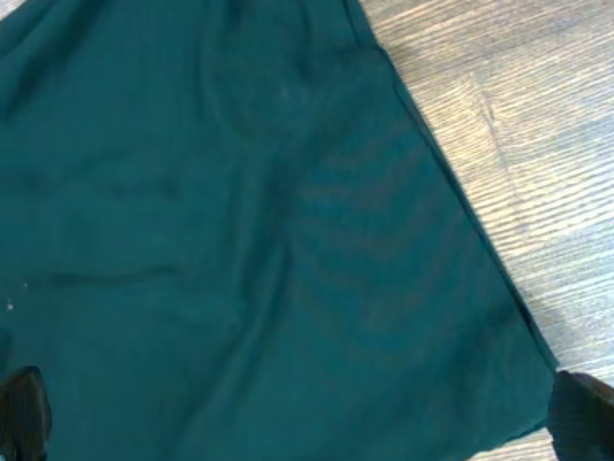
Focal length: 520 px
the garment @ [144, 207] lateral position vs fingertips: Left 4.1 in.
forward gap from the jaw tips along the tool axis to the garment @ [144, 207]: 8.6 in.
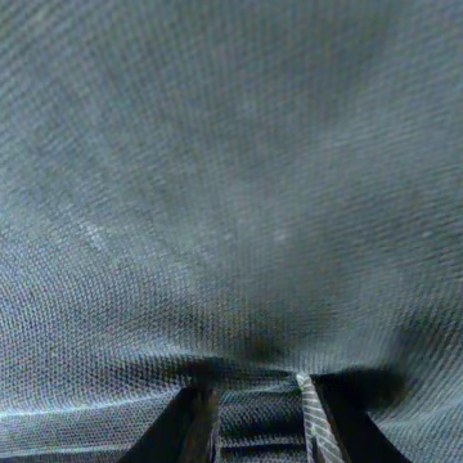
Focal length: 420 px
the garment @ [212, 245] lateral position vs fingertips: Left 0.4 in.
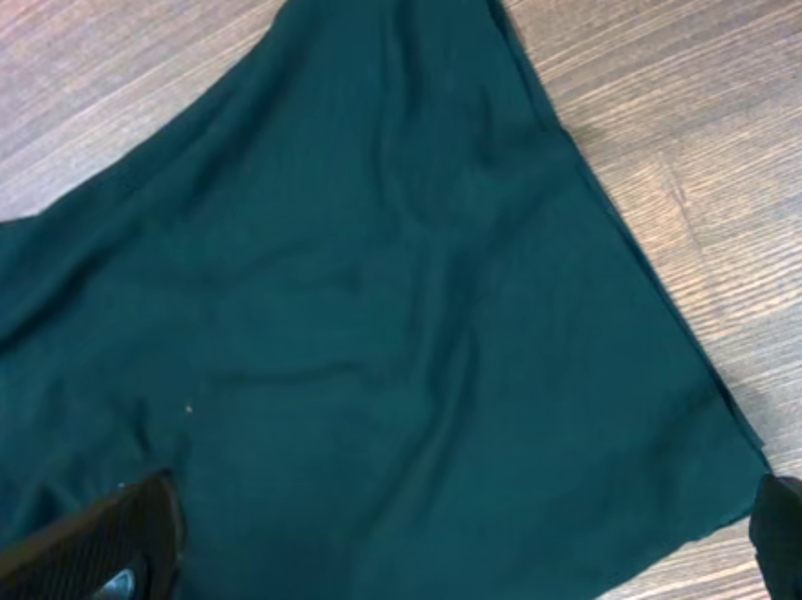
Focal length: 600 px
the garment @ [332, 313] lateral position vs fingertips: Left 3.5 in.
